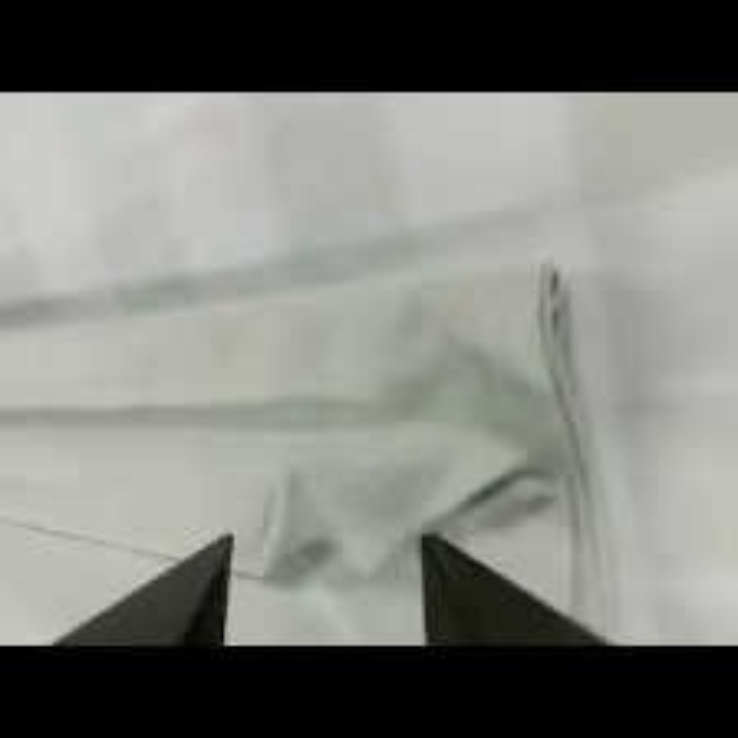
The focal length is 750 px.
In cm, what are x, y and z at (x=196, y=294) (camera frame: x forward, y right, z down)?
(24.9, -4.1, -3.8)

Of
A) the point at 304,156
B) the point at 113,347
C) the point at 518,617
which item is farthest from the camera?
the point at 113,347

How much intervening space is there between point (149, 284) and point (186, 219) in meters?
0.032

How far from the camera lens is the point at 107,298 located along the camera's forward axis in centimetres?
27.8

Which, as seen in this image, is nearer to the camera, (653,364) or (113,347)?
(653,364)

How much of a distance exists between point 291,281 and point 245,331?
2.6 centimetres

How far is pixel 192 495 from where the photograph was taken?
28.2cm

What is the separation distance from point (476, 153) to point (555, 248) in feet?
0.095

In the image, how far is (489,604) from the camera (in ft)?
0.491

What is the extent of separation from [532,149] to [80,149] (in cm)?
16.0

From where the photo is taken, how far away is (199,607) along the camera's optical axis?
15.5cm

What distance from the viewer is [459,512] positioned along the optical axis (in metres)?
0.209

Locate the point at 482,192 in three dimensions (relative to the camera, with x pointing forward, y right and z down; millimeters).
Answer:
(177, 38, -51)

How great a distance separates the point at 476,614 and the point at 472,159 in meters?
0.102

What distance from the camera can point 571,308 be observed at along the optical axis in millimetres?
173

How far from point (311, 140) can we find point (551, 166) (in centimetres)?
6.7

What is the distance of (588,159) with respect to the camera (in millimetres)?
161

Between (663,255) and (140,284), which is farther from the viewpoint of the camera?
(140,284)

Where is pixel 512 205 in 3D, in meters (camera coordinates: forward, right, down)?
(0.174, 0.044, -0.047)

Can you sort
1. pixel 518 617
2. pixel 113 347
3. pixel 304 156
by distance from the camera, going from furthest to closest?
pixel 113 347 > pixel 304 156 > pixel 518 617

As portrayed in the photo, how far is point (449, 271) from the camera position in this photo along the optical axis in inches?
7.47

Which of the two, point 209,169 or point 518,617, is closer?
point 518,617

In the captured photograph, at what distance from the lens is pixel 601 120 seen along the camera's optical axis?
157mm
